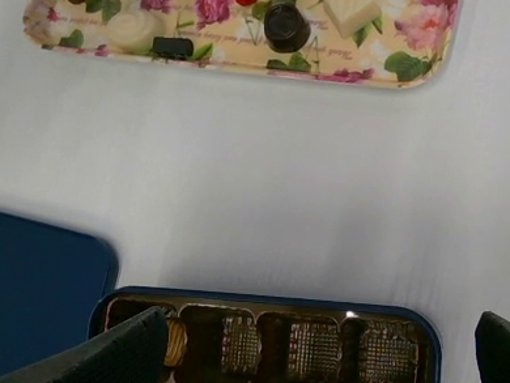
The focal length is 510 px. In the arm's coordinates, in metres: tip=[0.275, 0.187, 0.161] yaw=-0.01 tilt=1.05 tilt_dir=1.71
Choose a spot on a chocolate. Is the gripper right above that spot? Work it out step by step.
Chocolate: at (284, 24)
Spot straight below the gripper: (386, 335)
Gap right in the picture: about -0.057 m
Gap up in the picture: about 0.184 m
Picture right, in the arm's axes = (cos(yaw), sin(yaw)) = (cos(-0.01), sin(-0.01)) = (1.000, -0.010)
Picture up, in the arm's axes = (-sin(yaw), cos(yaw)) = (0.010, 1.000)
Move = gap right * picture right + gap up * picture up = -0.057 * (1.000, -0.010) + 0.184 * (0.010, 1.000) = (-0.055, 0.185) m
Goal = tip + move = (0.275, 0.187) + (-0.055, 0.185) = (0.220, 0.372) m
Length of the move = sqrt((-0.055)^2 + 0.185^2) = 0.193 m
Lined up (within 0.02 m)? 0.193 >= 0.02, so no
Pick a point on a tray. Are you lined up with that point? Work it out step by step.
Tray: at (400, 49)
Spot straight below the gripper: (386, 335)
Gap right in the picture: about 0.011 m
Gap up in the picture: about 0.169 m
Picture right, in the arm's axes = (cos(yaw), sin(yaw)) = (cos(-0.01), sin(-0.01)) = (1.000, -0.010)
Picture up, in the arm's axes = (-sin(yaw), cos(yaw)) = (0.010, 1.000)
Move = gap right * picture right + gap up * picture up = 0.011 * (1.000, -0.010) + 0.169 * (0.010, 1.000) = (0.013, 0.169) m
Goal = tip + move = (0.275, 0.187) + (0.013, 0.169) = (0.288, 0.356) m
Length of the move = sqrt(0.013^2 + 0.169^2) = 0.169 m
Lined up (within 0.02 m)? 0.169 >= 0.02, so no
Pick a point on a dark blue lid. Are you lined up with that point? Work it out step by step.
Dark blue lid: at (5, 288)
Spot straight below the gripper: (386, 335)
Gap right in the picture: about -0.264 m
Gap up in the picture: about 0.031 m
Picture right, in the arm's axes = (cos(yaw), sin(yaw)) = (cos(-0.01), sin(-0.01)) = (1.000, -0.010)
Picture up, in the arm's axes = (-sin(yaw), cos(yaw)) = (0.010, 1.000)
Move = gap right * picture right + gap up * picture up = -0.264 * (1.000, -0.010) + 0.031 * (0.010, 1.000) = (-0.264, 0.034) m
Goal = tip + move = (0.275, 0.187) + (-0.264, 0.034) = (0.011, 0.221) m
Length of the move = sqrt((-0.264)^2 + 0.034^2) = 0.266 m
Lined up (within 0.02 m)? 0.266 >= 0.02, so no
